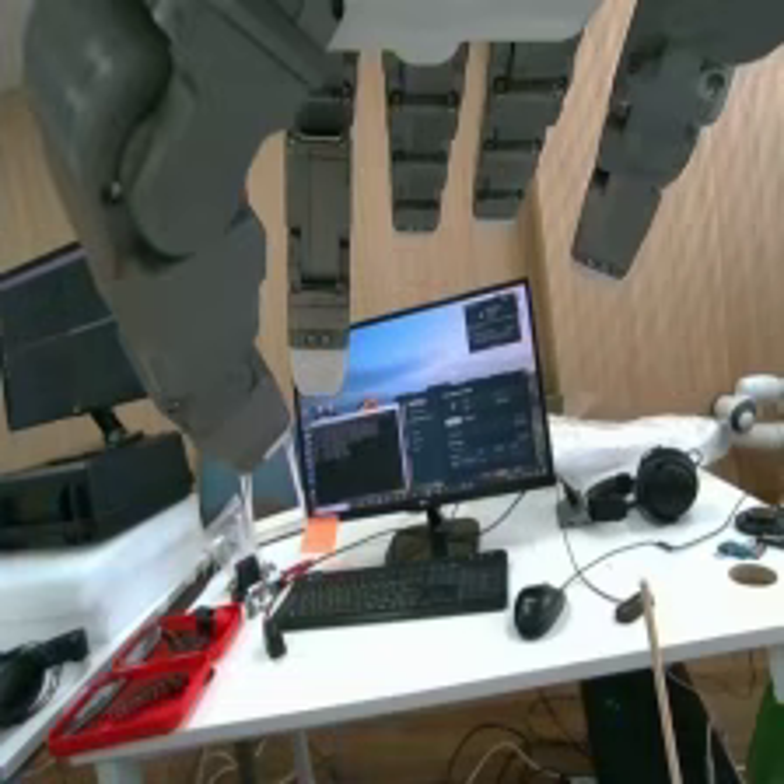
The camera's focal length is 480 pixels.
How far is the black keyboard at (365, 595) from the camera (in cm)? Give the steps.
Physical span ≈ 41.9 cm
Edges: (286, 604), (506, 580)
Span in pixels = √((506 - 286)² + (604 - 580)²) = 221 px
Distance from the camera = focal length · physical span / span in pixels = 480 · 41.9 / 221 = 91.0 cm
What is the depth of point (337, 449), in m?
1.073
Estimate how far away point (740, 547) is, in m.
0.778
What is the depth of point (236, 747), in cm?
143.4
